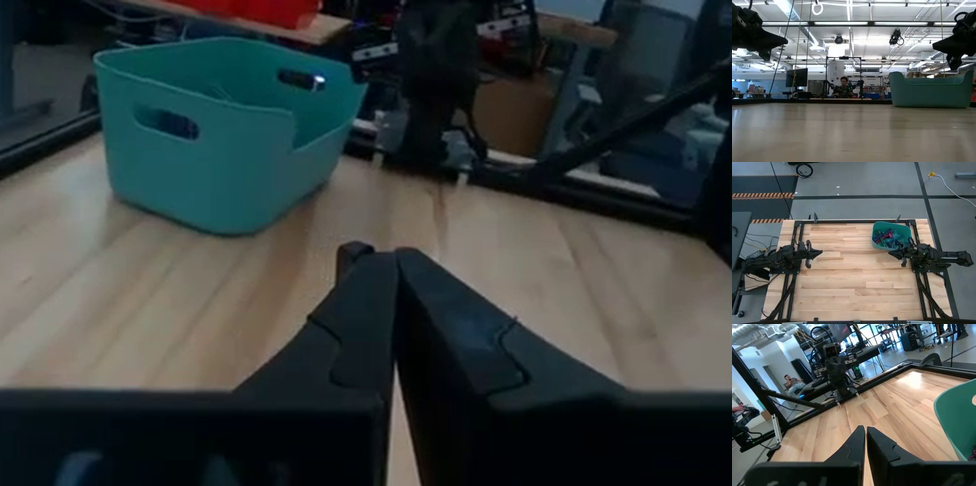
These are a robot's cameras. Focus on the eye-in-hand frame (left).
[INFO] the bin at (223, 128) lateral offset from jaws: Left: 10.6 centimetres.
